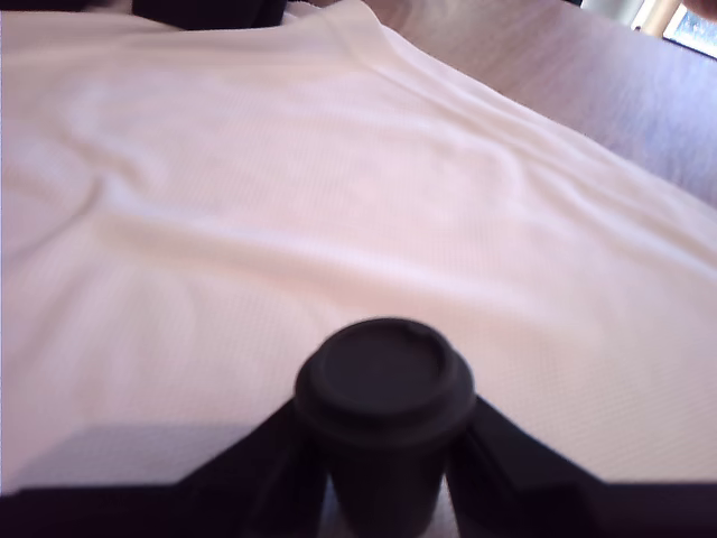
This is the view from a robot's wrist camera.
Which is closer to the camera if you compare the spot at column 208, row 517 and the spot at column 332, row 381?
Of the spot at column 208, row 517 and the spot at column 332, row 381, nearest the camera position is the spot at column 208, row 517.
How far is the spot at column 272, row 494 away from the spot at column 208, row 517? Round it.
The straight-line distance between the spot at column 272, row 494 and the spot at column 208, row 517 is 0.02 m.
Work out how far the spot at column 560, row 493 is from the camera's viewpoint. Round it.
The photo places the spot at column 560, row 493 at a depth of 0.06 m.
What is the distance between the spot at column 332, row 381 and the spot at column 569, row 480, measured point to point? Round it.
The distance of the spot at column 332, row 381 from the spot at column 569, row 480 is about 0.04 m.
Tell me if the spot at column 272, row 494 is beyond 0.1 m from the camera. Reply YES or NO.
NO
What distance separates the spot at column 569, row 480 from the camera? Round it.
In camera coordinates, the spot at column 569, row 480 has a depth of 0.08 m.
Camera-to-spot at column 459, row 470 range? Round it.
The distance between the lens and the spot at column 459, row 470 is 0.10 m.
